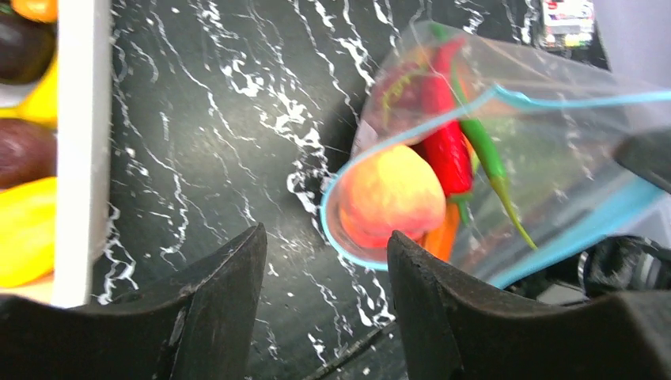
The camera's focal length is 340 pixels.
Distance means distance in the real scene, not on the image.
Distance (the point at column 586, row 199, the point at column 555, row 359) - 0.174m
est. distance the point at column 344, row 82 to the point at column 130, row 62 - 0.219m
lens-to-point at column 555, row 359 distance - 0.042m
sensor-to-point at column 344, row 82 distance - 0.392m
estimated depth of the point at column 39, row 140 - 0.266m
depth to the point at column 586, row 199 - 0.178m
distance camera to the point at column 256, row 80 - 0.361m
the point at column 130, row 62 distance from lens - 0.324m
